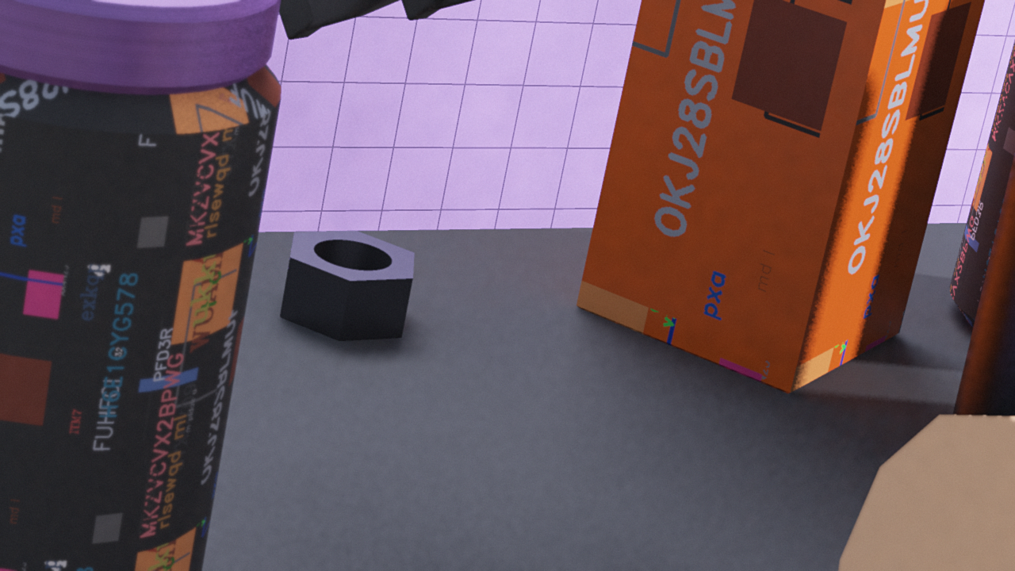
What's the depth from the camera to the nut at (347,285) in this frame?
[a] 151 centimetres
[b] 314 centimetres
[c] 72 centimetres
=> c
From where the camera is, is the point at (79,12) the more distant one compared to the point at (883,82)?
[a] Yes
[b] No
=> b
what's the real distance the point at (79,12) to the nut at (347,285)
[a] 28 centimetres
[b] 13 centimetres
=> a
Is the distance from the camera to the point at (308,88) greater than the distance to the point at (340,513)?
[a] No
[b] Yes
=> b
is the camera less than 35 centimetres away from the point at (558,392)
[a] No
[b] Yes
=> a
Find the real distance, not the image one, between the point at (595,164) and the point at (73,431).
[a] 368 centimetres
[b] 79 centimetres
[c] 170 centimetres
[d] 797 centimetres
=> b
